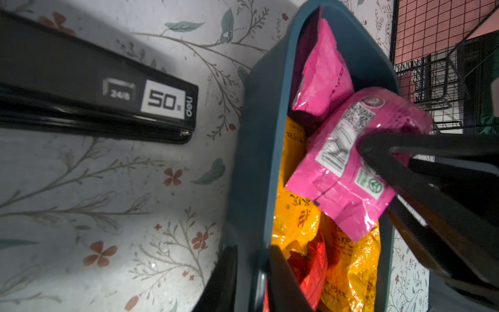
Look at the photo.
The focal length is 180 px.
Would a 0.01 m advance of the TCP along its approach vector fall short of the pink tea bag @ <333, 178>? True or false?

True.

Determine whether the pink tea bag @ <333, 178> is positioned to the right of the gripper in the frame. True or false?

True.

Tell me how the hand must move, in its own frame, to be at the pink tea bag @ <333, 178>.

Right 0.051 m, up 0.029 m, forward 0.027 m.

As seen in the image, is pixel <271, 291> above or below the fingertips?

Below.

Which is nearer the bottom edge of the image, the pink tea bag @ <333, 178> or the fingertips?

The fingertips.

